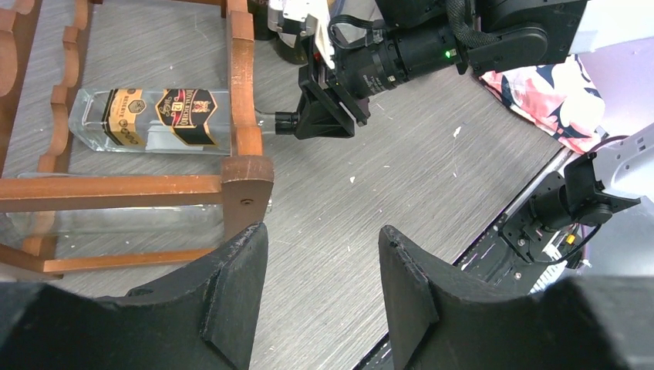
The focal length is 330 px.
**Find the left/right offset of the wine bottle @ [154, 119] relative to the tips of the gripper. Answer in inches.**
left by 7.5in

**Estimate how far the wine rack @ [245, 179] sits to the left or right of the gripper tips. Answer in inches.**
left by 1.6in

**How far does the hand have to reach forward to get level with the wine bottle @ [154, 119]? Answer in inches.**
8.5in

**How far forward is the wine rack @ [245, 179], measured from the fingertips along where the gripper points? Answer in inches.**
1.4in

